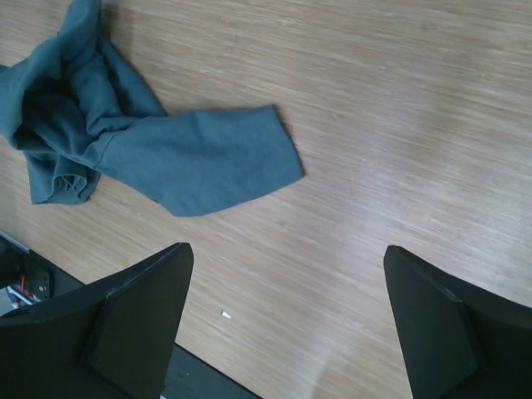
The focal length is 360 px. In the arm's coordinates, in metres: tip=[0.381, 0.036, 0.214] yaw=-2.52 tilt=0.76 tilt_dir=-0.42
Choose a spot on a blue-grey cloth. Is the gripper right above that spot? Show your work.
Blue-grey cloth: pixel (84, 118)
Spot straight below the gripper: (383, 182)
Error right in the image ≈ -0.338 m
Error up in the image ≈ 0.056 m
Image right, in the arm's axes = (cos(yaw), sin(yaw)) = (cos(-2.52), sin(-2.52)) = (-0.813, -0.582)
Image up, in the arm's axes = (-sin(yaw), cos(yaw)) = (0.582, -0.813)
Move = error right × image right + error up × image up = -0.338 × (-0.813, -0.582) + 0.056 × (0.582, -0.813) = (0.307, 0.151) m
Goal = tip + move = (0.381, 0.036) + (0.307, 0.151) = (0.688, 0.187) m
Distance to move = √(0.307² + 0.151²) = 0.342 m
Lined up (within 0.02 m)? 0.342 ≥ 0.02, so no
